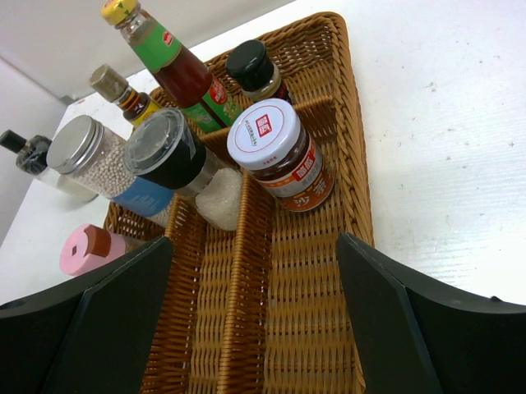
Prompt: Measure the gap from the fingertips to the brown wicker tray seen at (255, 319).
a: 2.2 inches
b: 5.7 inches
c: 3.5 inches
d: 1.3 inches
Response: b

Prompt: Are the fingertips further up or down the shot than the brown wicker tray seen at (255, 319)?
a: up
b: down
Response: a

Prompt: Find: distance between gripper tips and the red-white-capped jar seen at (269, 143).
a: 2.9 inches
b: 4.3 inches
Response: b

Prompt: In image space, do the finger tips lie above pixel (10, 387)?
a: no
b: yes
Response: b

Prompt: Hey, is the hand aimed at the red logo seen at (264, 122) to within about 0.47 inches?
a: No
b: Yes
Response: a

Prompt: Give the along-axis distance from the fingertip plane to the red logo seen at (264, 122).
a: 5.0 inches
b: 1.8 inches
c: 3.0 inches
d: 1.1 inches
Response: a

